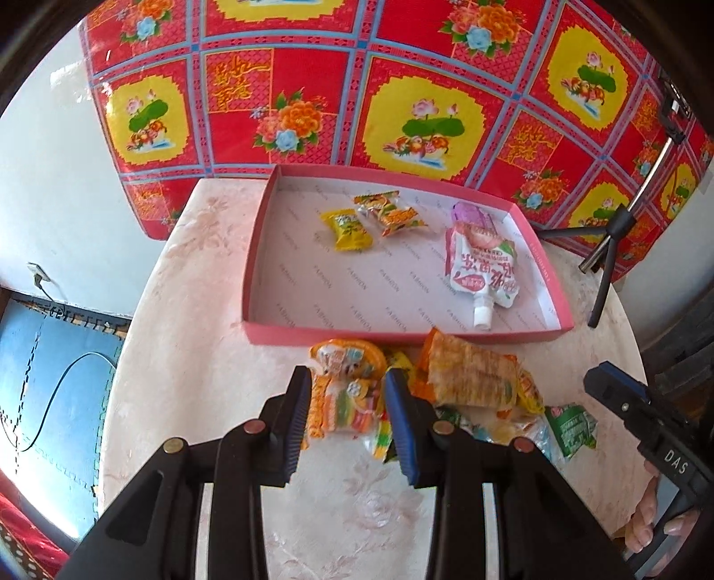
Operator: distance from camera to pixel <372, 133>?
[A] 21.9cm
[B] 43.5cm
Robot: A
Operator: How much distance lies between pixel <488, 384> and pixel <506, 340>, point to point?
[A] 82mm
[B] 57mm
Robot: B
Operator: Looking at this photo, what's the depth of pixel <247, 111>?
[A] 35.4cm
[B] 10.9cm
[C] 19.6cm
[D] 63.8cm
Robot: C
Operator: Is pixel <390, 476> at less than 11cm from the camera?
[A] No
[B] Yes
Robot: A
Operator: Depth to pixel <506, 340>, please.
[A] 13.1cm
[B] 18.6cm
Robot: B
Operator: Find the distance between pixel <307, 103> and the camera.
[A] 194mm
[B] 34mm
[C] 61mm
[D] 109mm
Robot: A
